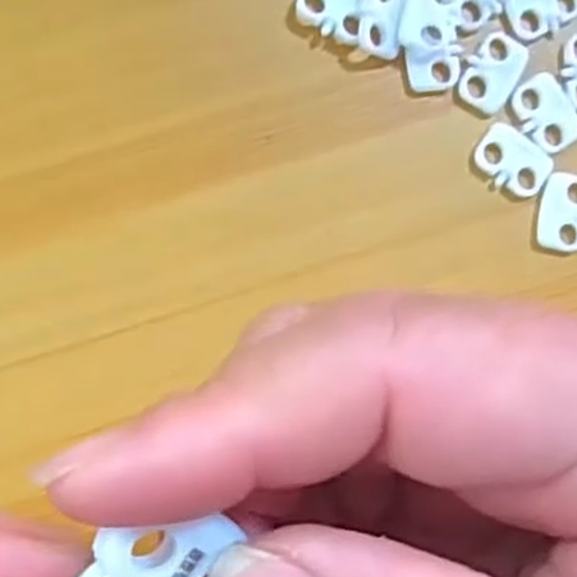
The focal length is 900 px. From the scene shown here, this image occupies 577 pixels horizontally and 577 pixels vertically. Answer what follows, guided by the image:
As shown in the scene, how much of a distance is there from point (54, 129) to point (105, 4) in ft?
0.103

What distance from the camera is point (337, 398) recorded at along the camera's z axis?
9.7 cm

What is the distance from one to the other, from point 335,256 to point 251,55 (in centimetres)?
5.1

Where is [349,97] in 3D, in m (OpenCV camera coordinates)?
(0.014, -0.045, 0.217)

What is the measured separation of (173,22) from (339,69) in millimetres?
40

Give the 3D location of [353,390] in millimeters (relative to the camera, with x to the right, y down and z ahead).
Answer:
(7, 11, 97)

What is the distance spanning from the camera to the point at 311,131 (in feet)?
0.706

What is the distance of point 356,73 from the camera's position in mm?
218

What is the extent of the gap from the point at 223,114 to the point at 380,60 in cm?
3.9

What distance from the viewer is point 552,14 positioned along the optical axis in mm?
225

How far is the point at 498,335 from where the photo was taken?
10.0 cm

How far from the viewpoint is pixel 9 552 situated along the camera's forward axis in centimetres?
10.2

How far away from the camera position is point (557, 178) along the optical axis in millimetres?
224

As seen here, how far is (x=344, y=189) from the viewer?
0.712ft

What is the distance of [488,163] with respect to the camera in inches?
8.74

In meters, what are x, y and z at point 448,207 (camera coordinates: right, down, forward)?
(0.038, -0.019, 0.222)
